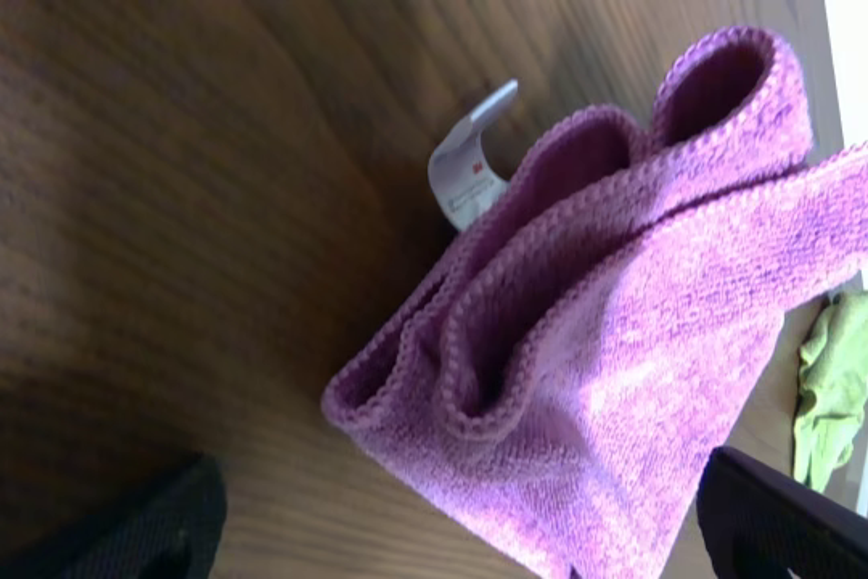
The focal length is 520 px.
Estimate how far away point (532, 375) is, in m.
0.099
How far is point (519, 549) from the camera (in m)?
0.149
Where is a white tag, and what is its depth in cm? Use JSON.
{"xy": [470, 187], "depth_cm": 13.7}
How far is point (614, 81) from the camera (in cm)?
18.4
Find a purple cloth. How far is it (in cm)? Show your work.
Position in the image: (619, 230)
Edge pixels: (463, 525), (786, 45)
Size in the image = √((786 − 463)² + (525 − 45)²) = 579 px
Actual size ≈ 12.7 cm
Distance = focal length × actual size / size in the image = 520 × 12.7 / 579 = 11.4 cm
